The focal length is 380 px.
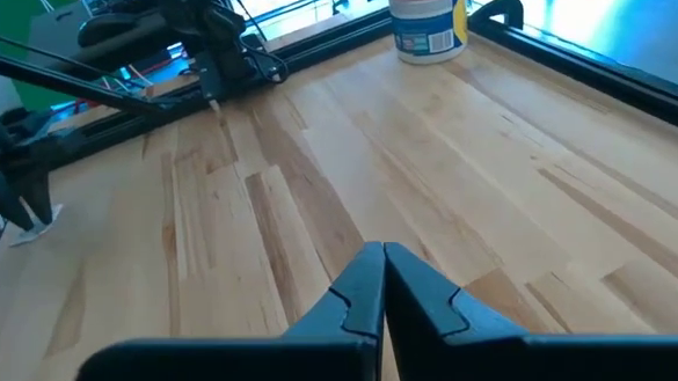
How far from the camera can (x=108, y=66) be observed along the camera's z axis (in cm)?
81.5

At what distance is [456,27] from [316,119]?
23.1cm

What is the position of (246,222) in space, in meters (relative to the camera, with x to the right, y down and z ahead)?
(-0.098, 0.034, 0.400)

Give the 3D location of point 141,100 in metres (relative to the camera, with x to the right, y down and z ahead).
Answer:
(-0.301, -0.138, 0.581)

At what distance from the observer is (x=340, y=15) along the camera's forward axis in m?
0.73

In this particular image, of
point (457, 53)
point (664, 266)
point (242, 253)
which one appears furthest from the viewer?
point (457, 53)

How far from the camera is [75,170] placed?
56.5 centimetres

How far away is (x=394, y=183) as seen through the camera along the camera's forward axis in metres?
0.39

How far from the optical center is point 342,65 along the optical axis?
1.996 feet

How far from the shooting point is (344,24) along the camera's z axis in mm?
684

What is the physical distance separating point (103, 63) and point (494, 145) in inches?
32.10

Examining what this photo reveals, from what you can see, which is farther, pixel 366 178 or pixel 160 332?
pixel 366 178

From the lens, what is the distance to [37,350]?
13.56 inches

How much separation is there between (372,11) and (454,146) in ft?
1.38

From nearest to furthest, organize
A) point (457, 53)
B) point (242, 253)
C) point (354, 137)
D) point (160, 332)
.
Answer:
1. point (160, 332)
2. point (242, 253)
3. point (354, 137)
4. point (457, 53)

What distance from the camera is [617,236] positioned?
0.29 meters

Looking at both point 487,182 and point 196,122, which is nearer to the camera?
point 487,182

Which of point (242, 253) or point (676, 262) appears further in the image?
point (242, 253)

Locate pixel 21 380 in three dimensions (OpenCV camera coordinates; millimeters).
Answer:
(-271, 162, 326)

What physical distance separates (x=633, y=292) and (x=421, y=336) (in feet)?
0.90

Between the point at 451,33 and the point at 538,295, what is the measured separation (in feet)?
1.25

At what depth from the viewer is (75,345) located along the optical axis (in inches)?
13.33

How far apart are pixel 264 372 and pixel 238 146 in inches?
19.55
